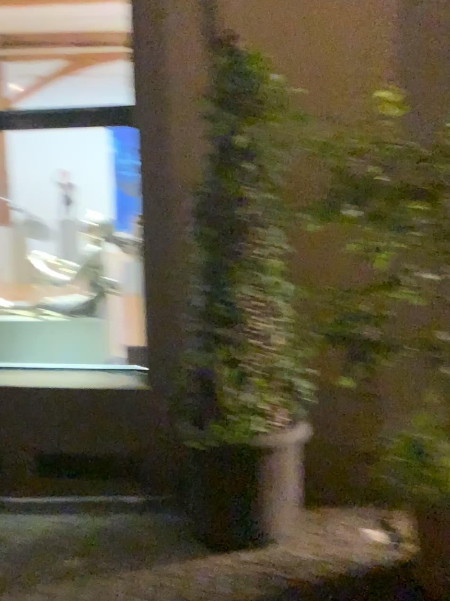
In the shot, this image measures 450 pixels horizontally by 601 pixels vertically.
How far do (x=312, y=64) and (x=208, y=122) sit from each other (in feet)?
1.81

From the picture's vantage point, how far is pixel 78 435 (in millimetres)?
4085

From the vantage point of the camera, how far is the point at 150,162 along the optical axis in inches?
145

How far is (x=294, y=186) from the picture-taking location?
3491 mm

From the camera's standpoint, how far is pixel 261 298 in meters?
3.28

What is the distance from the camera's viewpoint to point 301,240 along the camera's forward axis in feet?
11.9

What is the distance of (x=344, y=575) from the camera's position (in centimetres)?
301

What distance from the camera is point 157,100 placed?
3651 mm

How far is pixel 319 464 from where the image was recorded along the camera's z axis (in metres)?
3.69

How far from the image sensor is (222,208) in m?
3.47

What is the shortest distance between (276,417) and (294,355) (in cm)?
28

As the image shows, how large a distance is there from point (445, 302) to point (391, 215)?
0.97 m

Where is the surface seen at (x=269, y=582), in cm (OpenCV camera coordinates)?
(18, 113, 301)

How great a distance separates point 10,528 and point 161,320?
126 cm

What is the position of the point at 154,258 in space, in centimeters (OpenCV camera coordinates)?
(-34, -20, 369)

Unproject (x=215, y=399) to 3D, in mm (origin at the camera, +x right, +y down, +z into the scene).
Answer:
(-43, 441, 3409)

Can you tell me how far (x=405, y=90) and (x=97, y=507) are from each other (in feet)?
8.09
